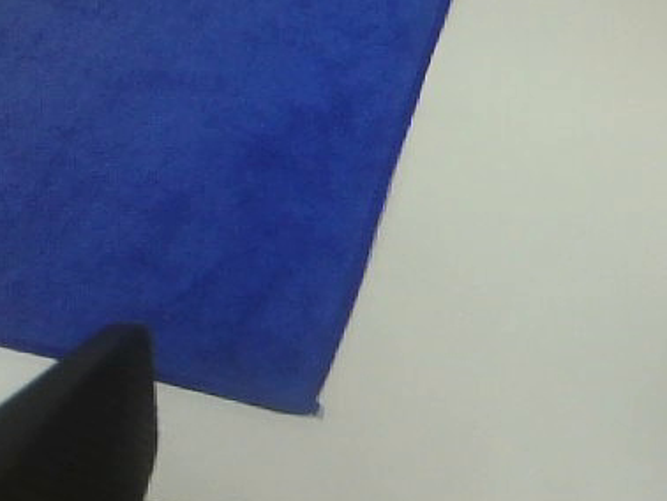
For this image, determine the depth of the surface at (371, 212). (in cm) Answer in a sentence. The depth is 41.9 centimetres.
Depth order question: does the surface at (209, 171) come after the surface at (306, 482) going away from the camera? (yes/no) yes
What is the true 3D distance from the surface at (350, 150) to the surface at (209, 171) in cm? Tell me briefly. Looks like 7.0 centimetres.
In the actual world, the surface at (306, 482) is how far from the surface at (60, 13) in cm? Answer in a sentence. They're about 29.8 centimetres apart.
